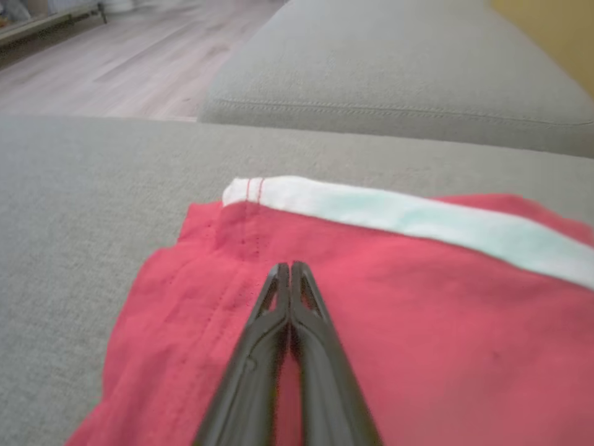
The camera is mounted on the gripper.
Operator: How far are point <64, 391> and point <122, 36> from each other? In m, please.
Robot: 2.629m.
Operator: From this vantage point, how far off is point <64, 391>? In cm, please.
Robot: 10.2cm.
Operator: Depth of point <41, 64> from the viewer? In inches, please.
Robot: 68.7in.
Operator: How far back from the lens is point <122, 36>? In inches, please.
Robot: 82.4in.
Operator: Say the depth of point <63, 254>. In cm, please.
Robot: 15.2cm.
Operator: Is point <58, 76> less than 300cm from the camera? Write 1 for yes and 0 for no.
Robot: 1
